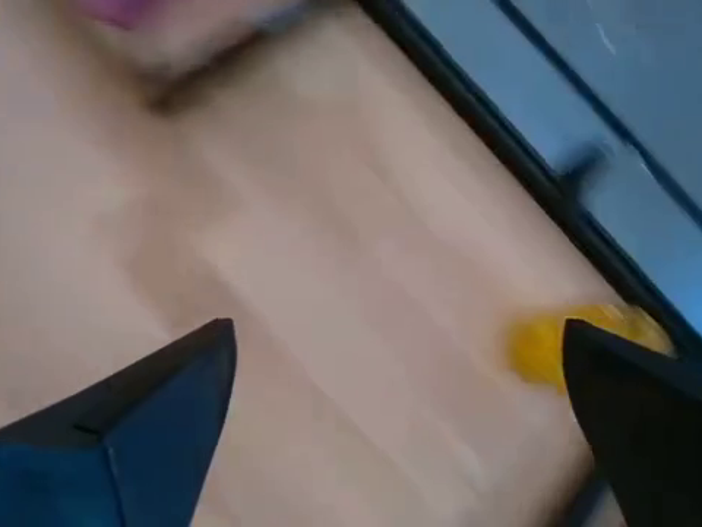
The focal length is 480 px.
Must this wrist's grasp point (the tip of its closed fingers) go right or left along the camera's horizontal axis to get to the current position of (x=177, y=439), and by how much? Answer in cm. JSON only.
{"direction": "left", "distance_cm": 4.1}

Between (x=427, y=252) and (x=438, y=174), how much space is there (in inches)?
2.63

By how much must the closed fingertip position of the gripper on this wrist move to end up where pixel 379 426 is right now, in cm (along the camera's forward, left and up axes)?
(21.0, -0.6, -9.1)

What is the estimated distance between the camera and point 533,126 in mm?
419

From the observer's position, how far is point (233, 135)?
1.121 feet

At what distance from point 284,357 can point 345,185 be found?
0.13 metres

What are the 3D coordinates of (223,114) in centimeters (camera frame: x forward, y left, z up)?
(34.4, 9.2, 10.7)

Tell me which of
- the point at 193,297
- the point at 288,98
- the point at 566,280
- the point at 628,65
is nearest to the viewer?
the point at 193,297

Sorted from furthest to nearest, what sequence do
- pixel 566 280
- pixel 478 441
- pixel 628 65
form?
1. pixel 628 65
2. pixel 566 280
3. pixel 478 441

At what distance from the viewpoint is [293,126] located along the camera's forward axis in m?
0.36

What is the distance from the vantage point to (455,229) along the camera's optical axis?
1.225ft

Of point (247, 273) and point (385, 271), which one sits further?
point (385, 271)

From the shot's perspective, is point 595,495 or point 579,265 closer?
point 595,495

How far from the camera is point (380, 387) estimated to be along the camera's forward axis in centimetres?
32.6

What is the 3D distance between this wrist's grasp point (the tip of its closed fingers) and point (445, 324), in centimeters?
25.0

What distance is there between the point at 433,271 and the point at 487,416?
0.11 meters

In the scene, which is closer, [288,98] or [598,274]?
[288,98]

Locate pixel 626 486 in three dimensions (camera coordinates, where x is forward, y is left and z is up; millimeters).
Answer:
(87, -52, -42)

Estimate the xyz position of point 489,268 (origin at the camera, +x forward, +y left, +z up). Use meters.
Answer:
(0.373, -0.109, -0.004)

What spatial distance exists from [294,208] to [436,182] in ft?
0.39

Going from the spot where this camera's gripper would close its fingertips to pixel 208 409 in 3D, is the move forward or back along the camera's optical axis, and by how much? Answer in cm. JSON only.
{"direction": "back", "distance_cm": 2.0}

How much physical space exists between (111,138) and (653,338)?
0.44m

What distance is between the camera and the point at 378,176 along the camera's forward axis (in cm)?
36.6

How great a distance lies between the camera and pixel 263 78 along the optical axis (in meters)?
0.36

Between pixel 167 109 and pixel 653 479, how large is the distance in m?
0.34

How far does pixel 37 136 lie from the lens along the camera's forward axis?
12.00 inches

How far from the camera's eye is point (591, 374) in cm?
9.7
